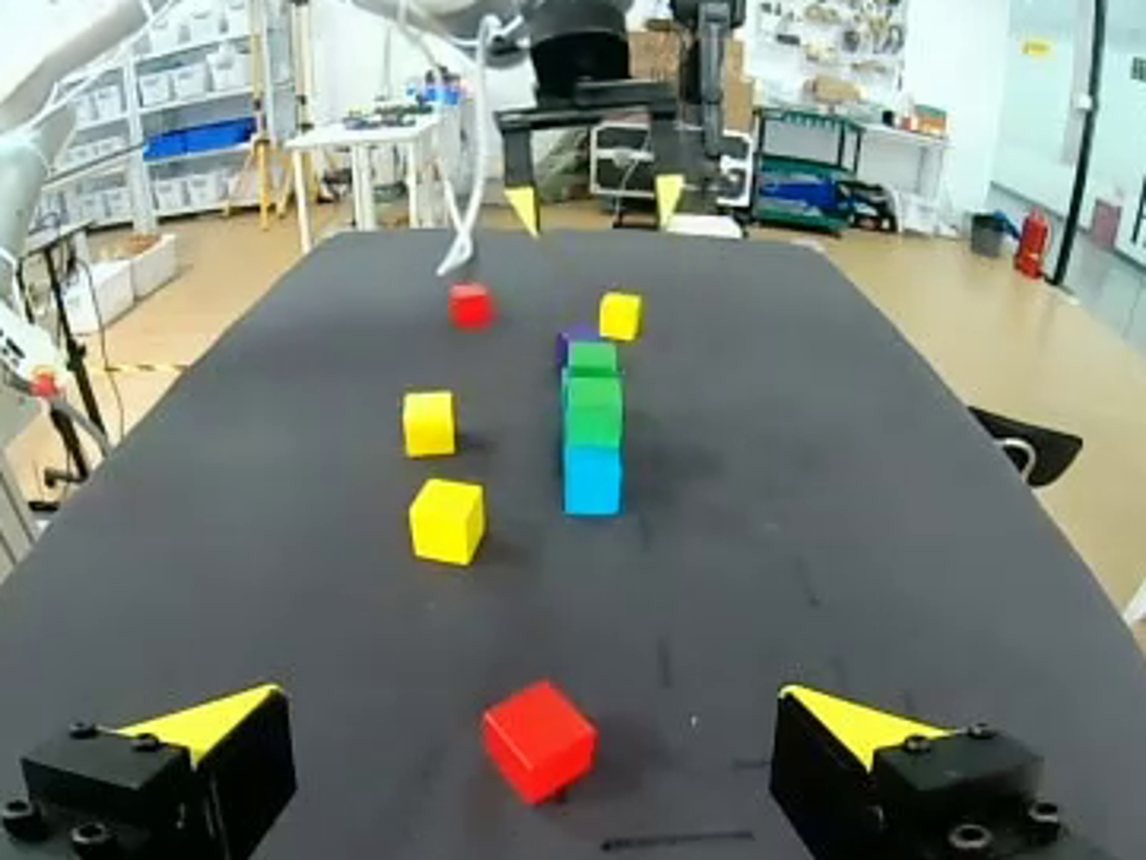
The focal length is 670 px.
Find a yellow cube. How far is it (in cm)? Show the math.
Location: (449, 515)
Opposite edges: (447, 480), (447, 563)
Apparent size = 563 − 480 = 83 px
Real size ≈ 4.3 cm
Depth = focal length × real size ÷ apparent size = 670 × 4.3 ÷ 83 = 34.7 cm
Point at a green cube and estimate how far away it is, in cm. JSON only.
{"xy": [588, 391], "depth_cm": 37.9}
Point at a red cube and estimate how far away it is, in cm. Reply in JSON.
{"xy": [541, 737], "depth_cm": 22.7}
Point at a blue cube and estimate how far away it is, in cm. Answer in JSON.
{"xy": [588, 468], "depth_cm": 37.1}
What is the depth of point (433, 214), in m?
3.324
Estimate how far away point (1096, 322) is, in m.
3.031
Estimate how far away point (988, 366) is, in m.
2.365
